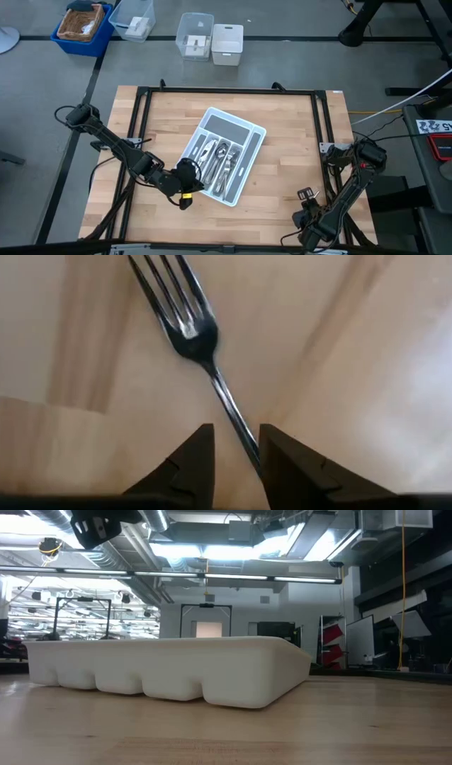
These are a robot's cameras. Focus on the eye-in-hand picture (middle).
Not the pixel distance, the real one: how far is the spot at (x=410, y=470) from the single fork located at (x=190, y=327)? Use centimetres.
About 22.3 cm, straight-line.
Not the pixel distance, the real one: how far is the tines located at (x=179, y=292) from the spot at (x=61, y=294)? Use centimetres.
About 4.4 cm, straight-line.
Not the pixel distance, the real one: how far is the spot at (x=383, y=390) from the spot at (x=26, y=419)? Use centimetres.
About 19.4 cm, straight-line.
